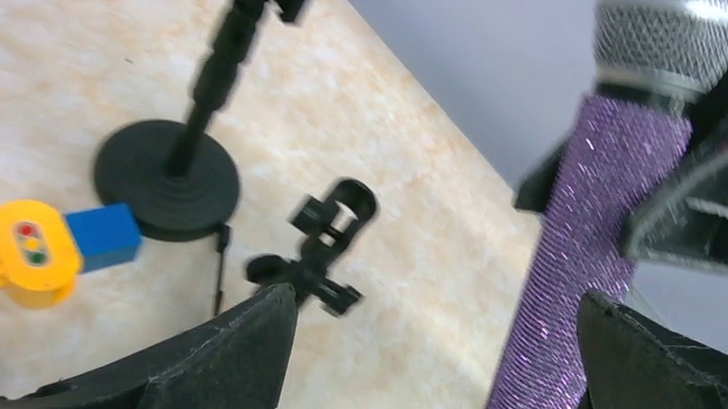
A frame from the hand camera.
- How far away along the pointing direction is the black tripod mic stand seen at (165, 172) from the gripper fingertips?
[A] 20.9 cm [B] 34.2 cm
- [A] 20.9 cm
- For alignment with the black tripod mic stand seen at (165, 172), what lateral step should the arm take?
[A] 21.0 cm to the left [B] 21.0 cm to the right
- [A] 21.0 cm to the left
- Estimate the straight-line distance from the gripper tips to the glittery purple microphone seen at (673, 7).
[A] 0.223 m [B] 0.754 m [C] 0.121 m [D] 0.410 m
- [C] 0.121 m
